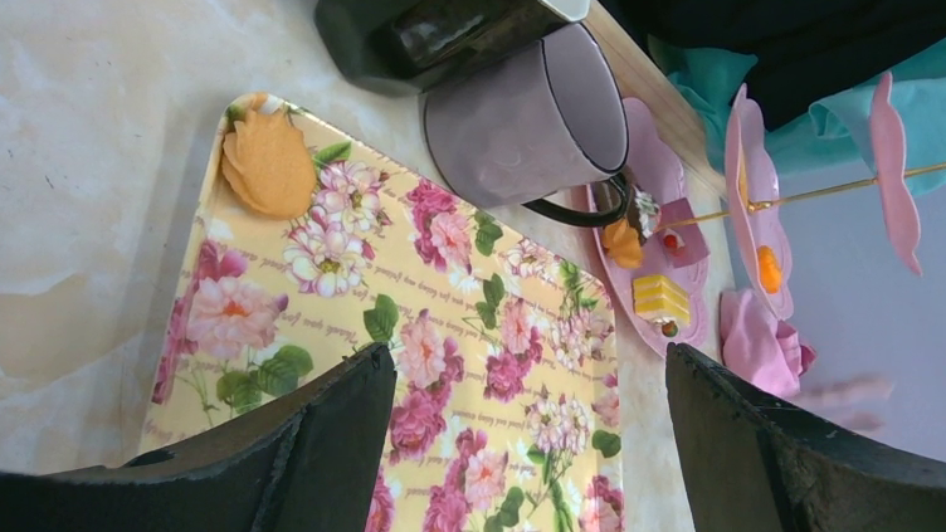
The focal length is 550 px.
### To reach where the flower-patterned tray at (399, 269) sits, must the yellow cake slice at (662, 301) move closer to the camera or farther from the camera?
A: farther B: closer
B: closer

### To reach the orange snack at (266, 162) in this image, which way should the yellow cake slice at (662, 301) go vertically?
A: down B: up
B: up

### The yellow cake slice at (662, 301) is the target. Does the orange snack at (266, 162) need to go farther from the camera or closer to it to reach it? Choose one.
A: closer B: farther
B: farther

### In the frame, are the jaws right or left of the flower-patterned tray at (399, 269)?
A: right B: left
A: right

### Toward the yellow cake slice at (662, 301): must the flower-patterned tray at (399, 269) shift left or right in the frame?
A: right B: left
A: right

